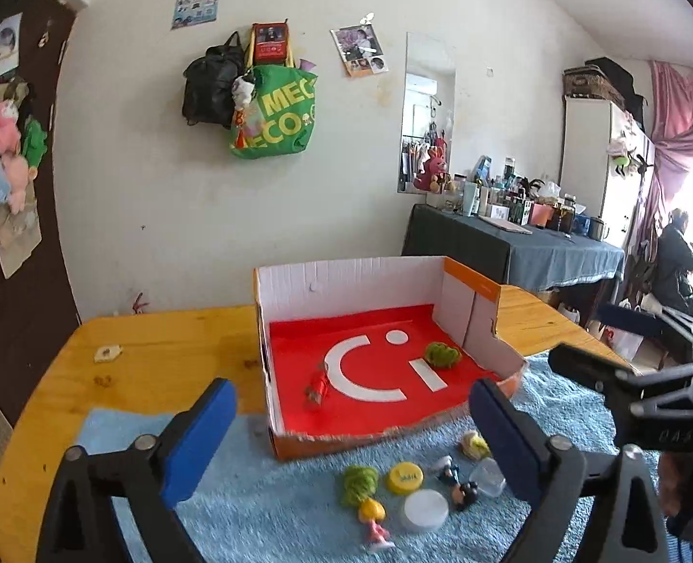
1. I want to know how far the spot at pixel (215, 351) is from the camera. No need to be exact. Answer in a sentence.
The spot at pixel (215, 351) sits 381 mm from the camera.
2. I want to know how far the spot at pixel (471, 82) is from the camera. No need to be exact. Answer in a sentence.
The spot at pixel (471, 82) sits 1252 mm from the camera.
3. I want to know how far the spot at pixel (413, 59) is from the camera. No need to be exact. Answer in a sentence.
The spot at pixel (413, 59) sits 1138 mm from the camera.
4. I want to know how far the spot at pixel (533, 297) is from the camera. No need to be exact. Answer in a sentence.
The spot at pixel (533, 297) sits 587 mm from the camera.
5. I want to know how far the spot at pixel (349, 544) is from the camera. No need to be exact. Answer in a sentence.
The spot at pixel (349, 544) sits 156 mm from the camera.
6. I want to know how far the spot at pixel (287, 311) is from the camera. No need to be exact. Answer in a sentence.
The spot at pixel (287, 311) sits 397 mm from the camera.
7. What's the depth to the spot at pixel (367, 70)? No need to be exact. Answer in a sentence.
The spot at pixel (367, 70) sits 1115 mm from the camera.
